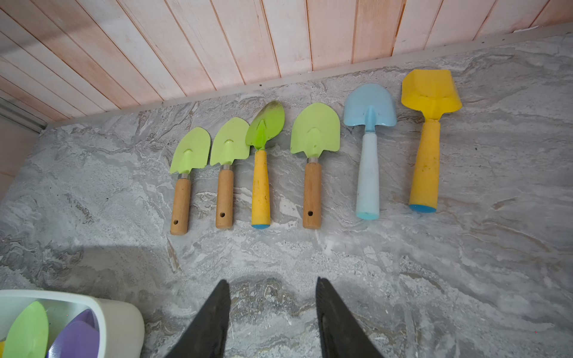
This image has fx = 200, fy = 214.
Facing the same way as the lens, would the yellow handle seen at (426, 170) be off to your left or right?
Right
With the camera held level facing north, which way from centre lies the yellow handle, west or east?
East
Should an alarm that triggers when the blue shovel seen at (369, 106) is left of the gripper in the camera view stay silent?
Yes
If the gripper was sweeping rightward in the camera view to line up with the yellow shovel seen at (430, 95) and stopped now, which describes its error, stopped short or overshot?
Stopped short
